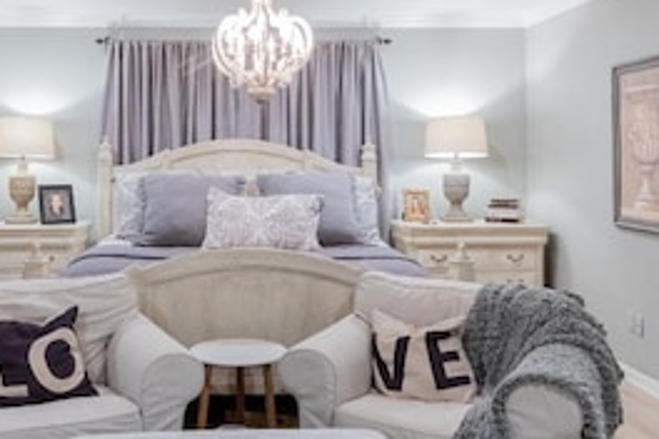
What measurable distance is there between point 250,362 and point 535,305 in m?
1.01

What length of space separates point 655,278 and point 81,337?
305 cm

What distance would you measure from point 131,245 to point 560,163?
288 centimetres

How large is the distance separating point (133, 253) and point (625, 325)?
2.79 m

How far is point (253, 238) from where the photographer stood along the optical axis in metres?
4.70

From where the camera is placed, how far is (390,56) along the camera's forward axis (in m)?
6.20

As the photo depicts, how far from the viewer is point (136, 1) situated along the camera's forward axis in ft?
17.4

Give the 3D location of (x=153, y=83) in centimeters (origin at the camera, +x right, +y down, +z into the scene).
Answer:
(-124, -96, 587)

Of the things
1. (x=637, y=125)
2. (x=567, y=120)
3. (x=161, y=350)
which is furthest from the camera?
(x=567, y=120)

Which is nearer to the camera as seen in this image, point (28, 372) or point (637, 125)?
point (28, 372)

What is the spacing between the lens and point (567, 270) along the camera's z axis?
5.76 meters

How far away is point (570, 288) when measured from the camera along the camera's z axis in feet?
18.7

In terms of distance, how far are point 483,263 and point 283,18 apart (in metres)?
2.52

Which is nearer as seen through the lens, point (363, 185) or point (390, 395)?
point (390, 395)

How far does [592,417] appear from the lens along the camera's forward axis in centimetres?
263

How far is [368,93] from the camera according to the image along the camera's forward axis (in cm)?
609

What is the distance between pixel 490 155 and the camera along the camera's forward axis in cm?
633

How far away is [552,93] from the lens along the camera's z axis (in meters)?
5.89

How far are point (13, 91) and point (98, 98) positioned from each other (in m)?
0.60

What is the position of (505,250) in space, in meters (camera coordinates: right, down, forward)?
(1.14, 0.20, 5.77)

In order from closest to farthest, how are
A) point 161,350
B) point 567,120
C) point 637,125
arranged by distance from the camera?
point 161,350 < point 637,125 < point 567,120

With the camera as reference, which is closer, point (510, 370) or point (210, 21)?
point (510, 370)

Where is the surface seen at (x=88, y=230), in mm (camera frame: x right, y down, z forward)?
(-1675, 76, 5778)
